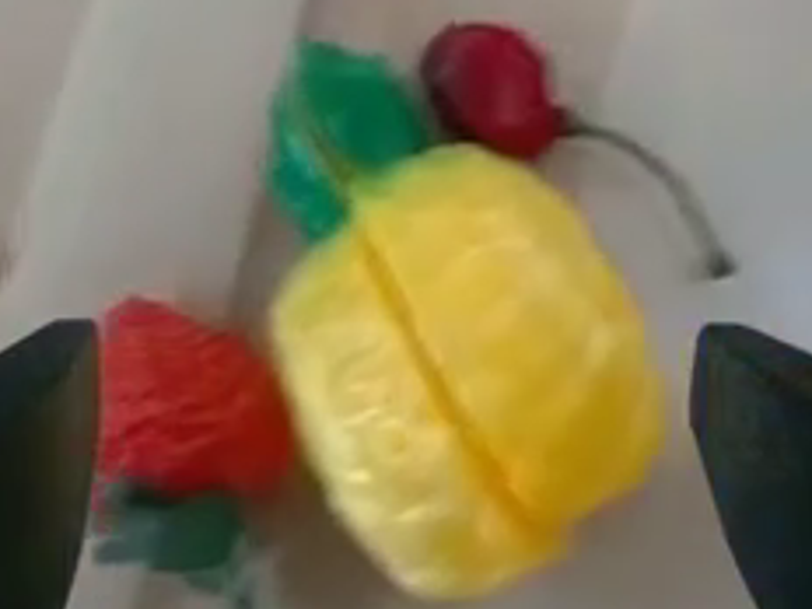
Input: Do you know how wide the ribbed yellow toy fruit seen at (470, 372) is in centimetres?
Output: Roughly 4.6 centimetres.
